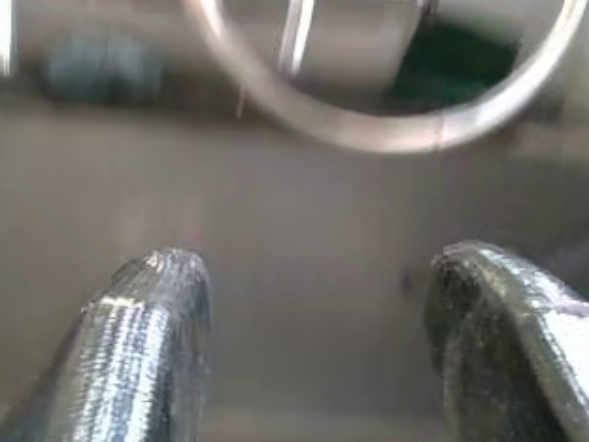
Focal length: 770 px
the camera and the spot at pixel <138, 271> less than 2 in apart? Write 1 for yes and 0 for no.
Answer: 0
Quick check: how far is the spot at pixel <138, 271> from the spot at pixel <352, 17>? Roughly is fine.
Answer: 14 in
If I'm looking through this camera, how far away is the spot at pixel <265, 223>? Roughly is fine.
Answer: It's roughly 18 in from the lens.
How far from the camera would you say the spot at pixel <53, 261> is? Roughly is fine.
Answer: I'd estimate 18 in.
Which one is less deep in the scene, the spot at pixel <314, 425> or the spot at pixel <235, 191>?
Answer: Closer: the spot at pixel <235, 191>
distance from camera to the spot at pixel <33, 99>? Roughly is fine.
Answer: Somewhere near 16 in.
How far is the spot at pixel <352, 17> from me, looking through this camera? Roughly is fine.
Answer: Roughly 17 in.
